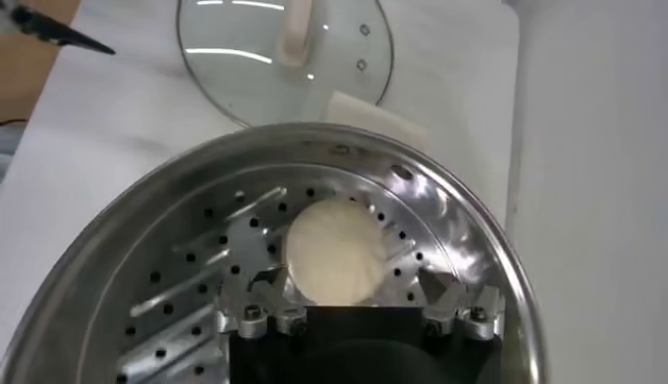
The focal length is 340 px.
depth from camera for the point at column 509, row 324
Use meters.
0.247 meters

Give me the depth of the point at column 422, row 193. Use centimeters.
24.8 centimeters

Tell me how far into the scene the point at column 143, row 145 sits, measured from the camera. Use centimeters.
37.7 centimeters

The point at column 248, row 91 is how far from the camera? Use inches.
16.5 inches

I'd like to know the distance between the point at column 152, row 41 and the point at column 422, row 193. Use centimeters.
36.5 centimeters

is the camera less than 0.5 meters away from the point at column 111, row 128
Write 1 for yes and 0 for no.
1

